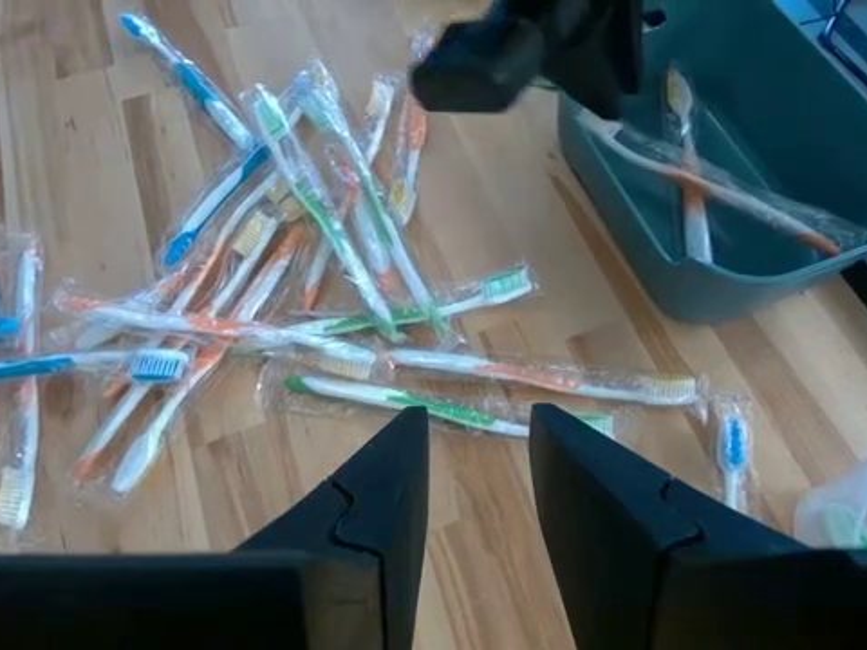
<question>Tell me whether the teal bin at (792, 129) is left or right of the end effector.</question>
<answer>right</answer>
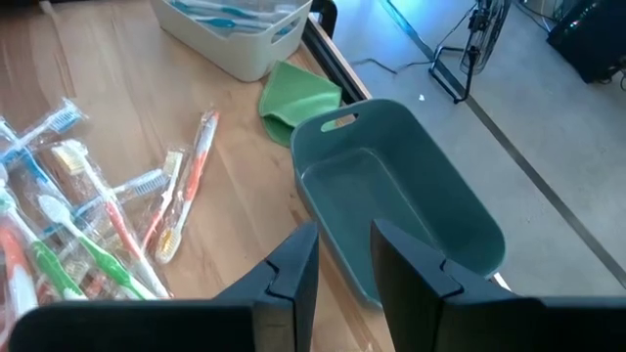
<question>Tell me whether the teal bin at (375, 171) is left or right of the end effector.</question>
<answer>right</answer>
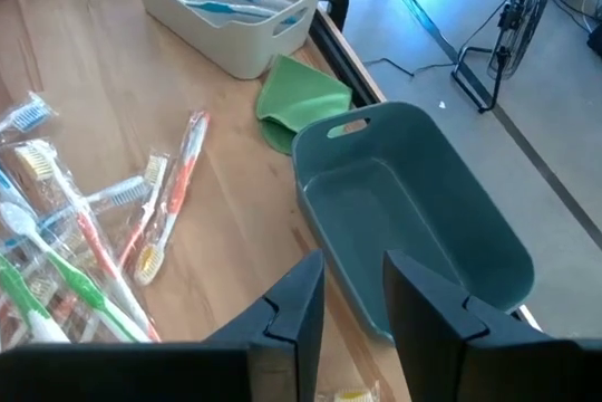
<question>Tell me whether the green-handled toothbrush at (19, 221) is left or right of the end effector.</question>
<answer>left</answer>
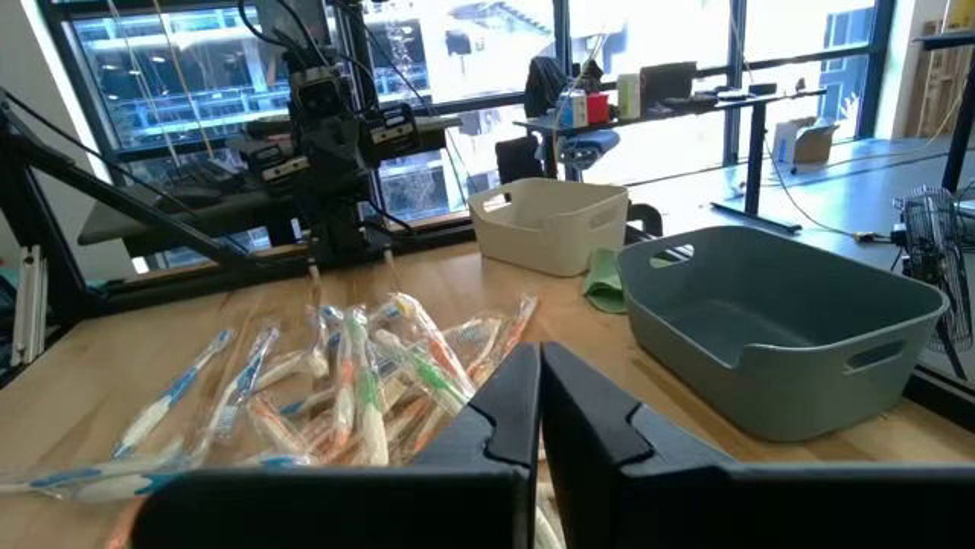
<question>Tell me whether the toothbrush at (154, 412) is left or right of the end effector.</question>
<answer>left</answer>
